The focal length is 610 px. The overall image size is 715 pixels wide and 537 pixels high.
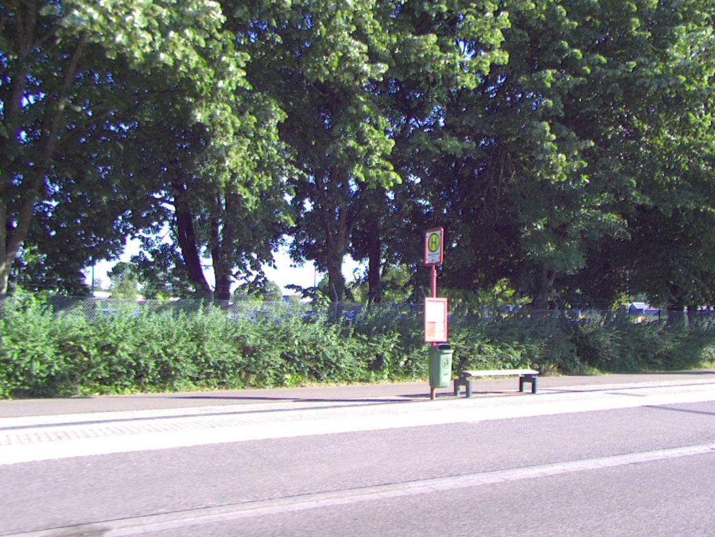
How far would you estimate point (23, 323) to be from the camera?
10517 mm

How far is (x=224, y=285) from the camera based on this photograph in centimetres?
2206

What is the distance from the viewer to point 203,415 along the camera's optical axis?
26.5ft

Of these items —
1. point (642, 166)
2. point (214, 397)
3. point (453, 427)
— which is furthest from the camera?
point (642, 166)

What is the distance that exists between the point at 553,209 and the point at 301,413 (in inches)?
385

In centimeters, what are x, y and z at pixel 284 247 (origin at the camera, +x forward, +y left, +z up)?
(2962, 361, 97)

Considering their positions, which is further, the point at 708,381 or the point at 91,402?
the point at 708,381

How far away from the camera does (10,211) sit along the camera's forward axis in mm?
13025

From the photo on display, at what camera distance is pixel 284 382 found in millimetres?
12815

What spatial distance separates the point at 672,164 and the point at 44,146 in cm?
1532

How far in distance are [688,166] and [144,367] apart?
14.8m

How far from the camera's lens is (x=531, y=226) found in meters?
15.4

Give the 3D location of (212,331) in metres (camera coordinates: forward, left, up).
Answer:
(12.24, 2.95, -1.24)

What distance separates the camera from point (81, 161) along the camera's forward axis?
13.1m

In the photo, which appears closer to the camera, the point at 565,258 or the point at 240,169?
the point at 240,169

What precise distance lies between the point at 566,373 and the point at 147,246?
18.2 meters

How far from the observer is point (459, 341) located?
15450 mm

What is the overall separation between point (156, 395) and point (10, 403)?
2.21 meters

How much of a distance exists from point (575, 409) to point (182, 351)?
7.17 metres

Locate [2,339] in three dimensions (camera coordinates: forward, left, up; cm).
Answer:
(998, 601, -115)

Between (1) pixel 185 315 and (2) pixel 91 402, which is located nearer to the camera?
(2) pixel 91 402

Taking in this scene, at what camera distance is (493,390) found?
38.8ft

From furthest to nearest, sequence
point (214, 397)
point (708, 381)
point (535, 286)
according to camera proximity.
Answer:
point (535, 286) > point (708, 381) > point (214, 397)
